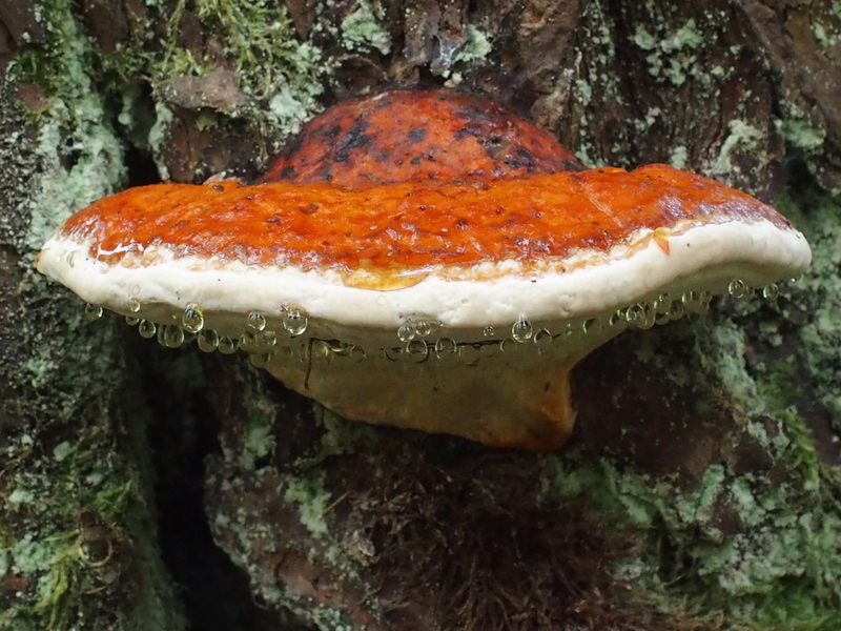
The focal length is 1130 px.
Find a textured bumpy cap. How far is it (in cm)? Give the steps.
Position in the image: (427, 265)
Edge pixels: (38, 265), (805, 260)
Apparent size = sqrt((805 - 38)^2 + (265 - 260)^2) = 767 px
Real size: about 15.0 cm
Depth = focal length * real size / apparent size = 1130 * 15.0 / 767 = 22.1 cm
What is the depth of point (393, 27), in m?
0.301
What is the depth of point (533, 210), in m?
0.215
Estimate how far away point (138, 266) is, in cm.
21.6
